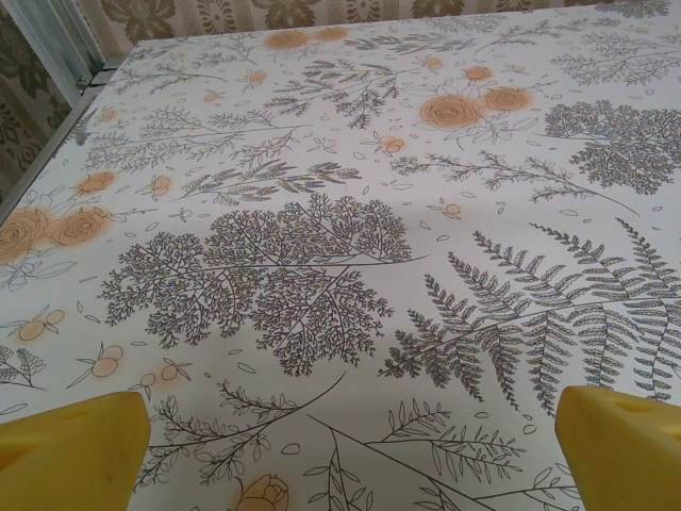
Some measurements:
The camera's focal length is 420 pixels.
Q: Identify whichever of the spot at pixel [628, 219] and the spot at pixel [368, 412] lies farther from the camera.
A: the spot at pixel [628, 219]
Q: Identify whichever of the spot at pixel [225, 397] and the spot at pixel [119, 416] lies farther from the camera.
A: the spot at pixel [225, 397]
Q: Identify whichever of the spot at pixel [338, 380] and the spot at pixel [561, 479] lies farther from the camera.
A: the spot at pixel [338, 380]
